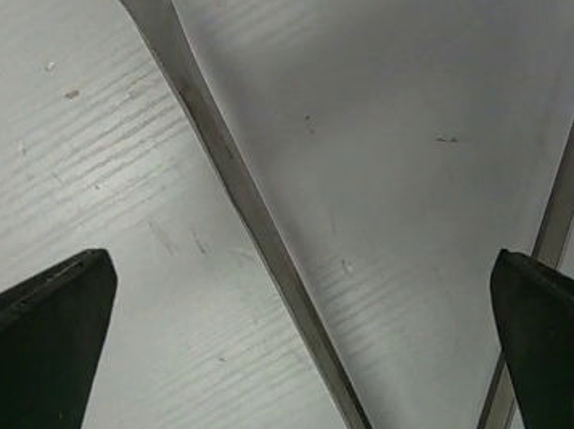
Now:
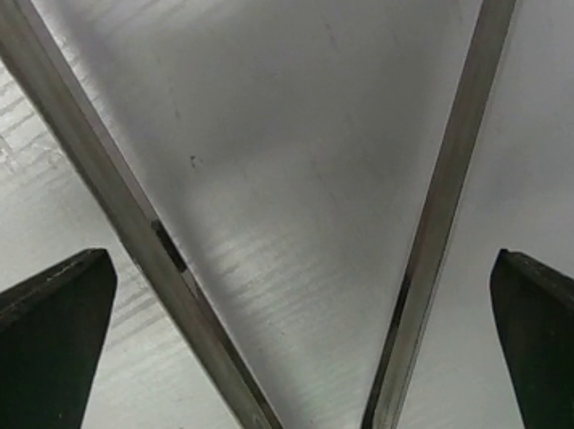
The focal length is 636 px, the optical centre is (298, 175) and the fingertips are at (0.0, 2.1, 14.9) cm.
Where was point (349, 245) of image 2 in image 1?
[458, 331]
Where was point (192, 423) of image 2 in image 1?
out of view
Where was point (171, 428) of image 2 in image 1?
out of view
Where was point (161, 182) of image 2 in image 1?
[320, 279]
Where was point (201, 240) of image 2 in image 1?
[346, 323]
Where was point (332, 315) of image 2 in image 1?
[442, 388]
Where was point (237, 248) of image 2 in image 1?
[373, 330]
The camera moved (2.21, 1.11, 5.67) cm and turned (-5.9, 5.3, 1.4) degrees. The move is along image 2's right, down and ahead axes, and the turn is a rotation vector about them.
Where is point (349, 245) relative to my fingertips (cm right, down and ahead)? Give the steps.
Same point in image 1: (458, 331)
Lens distortion: small
Corrected for the turn = (458, 331) rotated by (5.9, -5.3, -1.4) degrees = (397, 258)
Parallax in x = 397 - 349 = 48 px
Pixels from centre = 397 - 298 = 99 px
Depth = (focal length * move right - pixels from centre * move ahead) / parallax = (636 * 2.21 - 99 * 5.67) / 48 = (1405.56 - 561.33) / 48 = 844.23 / 48 = 17.6 cm
Right of the camera = (x - centre x) * depth / focal length = (349 - 298) * 17.6 / 636 = 1.4 cm
Down from the camera = (y - centre y) * depth / focal length = (245 - 175) * 17.6 / 636 = 1.9 cm
Offset = (right, down, depth) - fingertips = (1.4, 1.9, 17.6) - (0.0, 2.1, 14.9) = (1.4, -0.2, 2.7) cm
Between the fingers? no
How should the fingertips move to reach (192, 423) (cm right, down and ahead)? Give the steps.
Same point in image 1: out of view, so can't triangulate
Depth by eye ≈ 18.5 cm
Right of the camera = (x - centre x) * depth / focal length = (192 - 298) * 18.5 / 636 = -3.1 cm
Down from the camera = (y - centre y) * depth / focal length = (423 - 175) * 18.5 / 636 = 7.2 cm
Offset = (right, down, depth) - fingertips = (-3.1, 7.2, 18.5) - (0.0, 2.1, 14.9) = (-3.1, 5.1, 3.6) cm
Between the fingers? no
